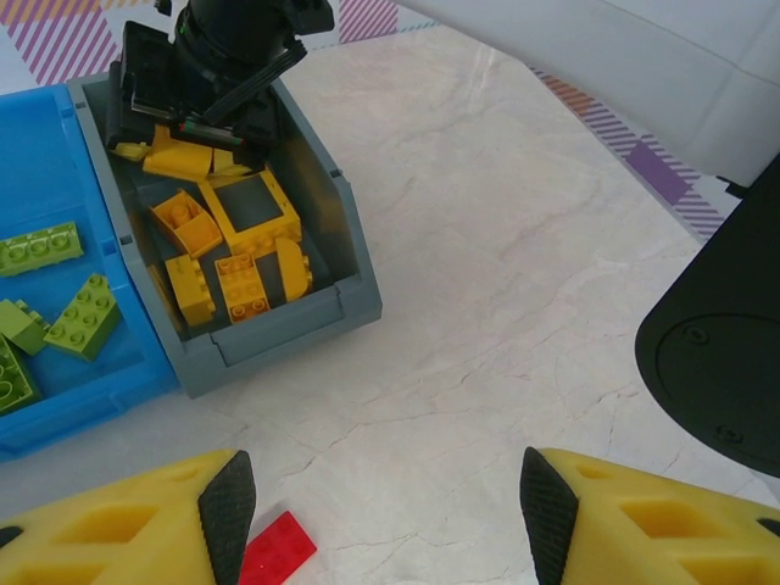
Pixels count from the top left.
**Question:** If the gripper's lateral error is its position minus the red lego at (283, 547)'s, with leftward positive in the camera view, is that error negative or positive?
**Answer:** negative

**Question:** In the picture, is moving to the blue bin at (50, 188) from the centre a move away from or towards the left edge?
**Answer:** towards

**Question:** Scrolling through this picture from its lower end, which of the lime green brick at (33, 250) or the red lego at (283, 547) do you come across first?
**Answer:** the red lego

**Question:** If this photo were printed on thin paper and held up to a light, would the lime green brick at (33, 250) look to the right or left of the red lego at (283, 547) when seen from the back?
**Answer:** right

